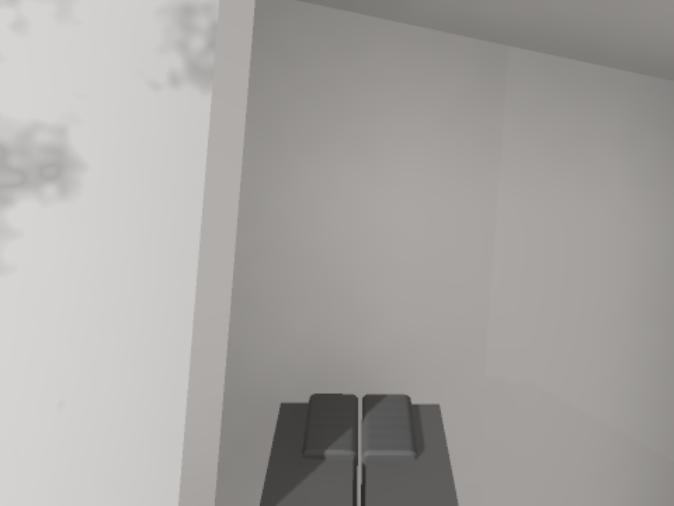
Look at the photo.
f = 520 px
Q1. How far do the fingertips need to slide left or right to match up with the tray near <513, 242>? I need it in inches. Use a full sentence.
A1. Relative to the jaws, the side-to-side position of the tray near <513, 242> is 1.4 in right.

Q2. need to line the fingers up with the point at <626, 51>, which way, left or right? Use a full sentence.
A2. Horizontally, the point at <626, 51> is offset from the gripper to the right.

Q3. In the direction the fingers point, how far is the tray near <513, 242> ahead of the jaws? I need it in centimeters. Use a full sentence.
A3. Along the tool axis, the tray near <513, 242> sits beyond the tool tip by 3.9 cm.

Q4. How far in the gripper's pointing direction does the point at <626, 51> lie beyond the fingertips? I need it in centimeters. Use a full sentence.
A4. Along the gripper's pointing direction, the point at <626, 51> lies ahead of the fingertips by 5.6 cm.

